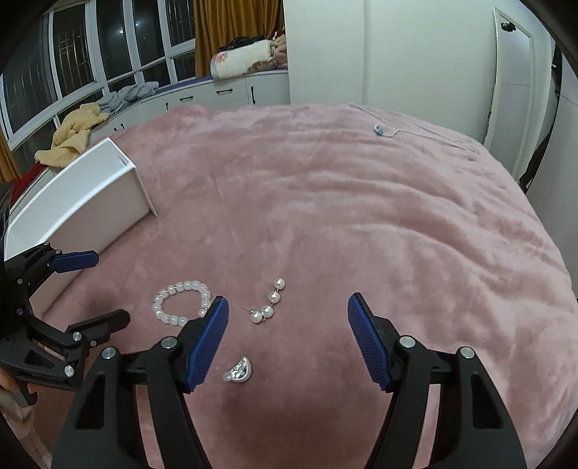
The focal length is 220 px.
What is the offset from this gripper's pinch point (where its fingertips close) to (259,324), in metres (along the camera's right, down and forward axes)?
(-0.029, 0.044, 0.069)

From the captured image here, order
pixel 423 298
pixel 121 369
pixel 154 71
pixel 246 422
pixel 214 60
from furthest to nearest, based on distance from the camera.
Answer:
pixel 154 71 → pixel 214 60 → pixel 423 298 → pixel 246 422 → pixel 121 369

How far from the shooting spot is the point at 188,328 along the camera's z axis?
0.083 m

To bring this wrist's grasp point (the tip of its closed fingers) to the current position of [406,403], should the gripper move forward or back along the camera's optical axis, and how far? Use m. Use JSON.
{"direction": "back", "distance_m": 0.085}

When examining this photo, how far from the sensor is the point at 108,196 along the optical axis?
221mm

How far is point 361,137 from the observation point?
39.7 centimetres

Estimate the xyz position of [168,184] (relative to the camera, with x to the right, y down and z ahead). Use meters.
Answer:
(-0.216, -0.099, 0.348)

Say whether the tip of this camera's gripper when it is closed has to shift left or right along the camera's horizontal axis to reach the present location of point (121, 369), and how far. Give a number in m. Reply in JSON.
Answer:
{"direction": "left", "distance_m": 0.064}

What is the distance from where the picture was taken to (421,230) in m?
0.248

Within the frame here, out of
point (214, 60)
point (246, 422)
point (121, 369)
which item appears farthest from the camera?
point (214, 60)

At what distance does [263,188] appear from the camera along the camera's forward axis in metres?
0.324

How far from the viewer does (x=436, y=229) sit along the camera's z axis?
0.801 feet

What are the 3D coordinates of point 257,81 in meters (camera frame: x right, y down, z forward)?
(-0.215, -1.072, 1.216)

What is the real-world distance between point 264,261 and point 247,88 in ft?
4.952

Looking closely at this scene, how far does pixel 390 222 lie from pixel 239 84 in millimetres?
1527

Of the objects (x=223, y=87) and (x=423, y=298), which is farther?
(x=223, y=87)

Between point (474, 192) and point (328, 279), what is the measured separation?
0.318 metres

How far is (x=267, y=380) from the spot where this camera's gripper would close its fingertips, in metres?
0.093

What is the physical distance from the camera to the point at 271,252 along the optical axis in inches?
9.81

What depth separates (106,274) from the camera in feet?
0.753

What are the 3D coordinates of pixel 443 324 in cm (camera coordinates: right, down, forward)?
(14.9, 8.2, 16.6)

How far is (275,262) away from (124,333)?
19.9 centimetres

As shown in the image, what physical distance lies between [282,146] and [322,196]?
0.166 m

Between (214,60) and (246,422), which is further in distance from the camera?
(214,60)

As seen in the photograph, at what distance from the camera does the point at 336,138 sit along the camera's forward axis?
404 mm

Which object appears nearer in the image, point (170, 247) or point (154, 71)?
point (170, 247)

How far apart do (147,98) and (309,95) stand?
1.498 m
